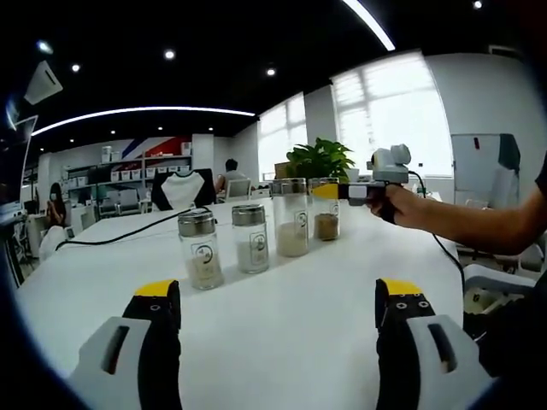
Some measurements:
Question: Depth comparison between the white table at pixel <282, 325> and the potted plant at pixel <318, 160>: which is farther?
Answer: The potted plant.

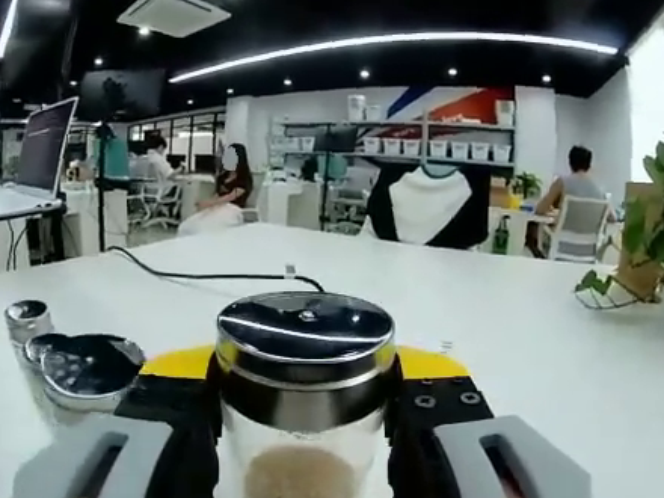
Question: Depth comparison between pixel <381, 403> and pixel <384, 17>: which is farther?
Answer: Pixel <384, 17>.

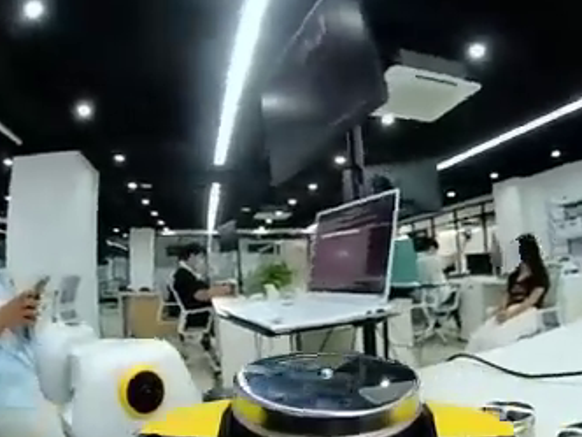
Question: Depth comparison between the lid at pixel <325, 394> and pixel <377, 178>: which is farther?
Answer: Pixel <377, 178>.

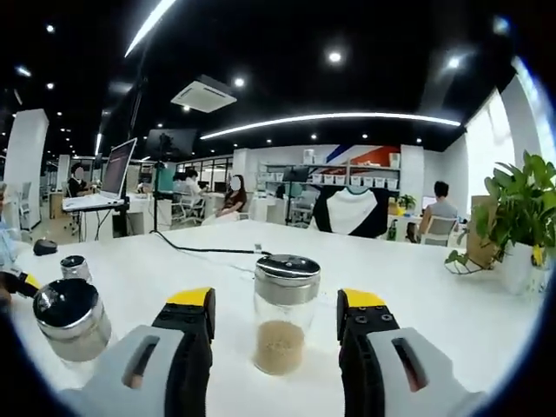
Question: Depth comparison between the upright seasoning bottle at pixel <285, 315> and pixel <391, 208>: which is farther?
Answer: Pixel <391, 208>.

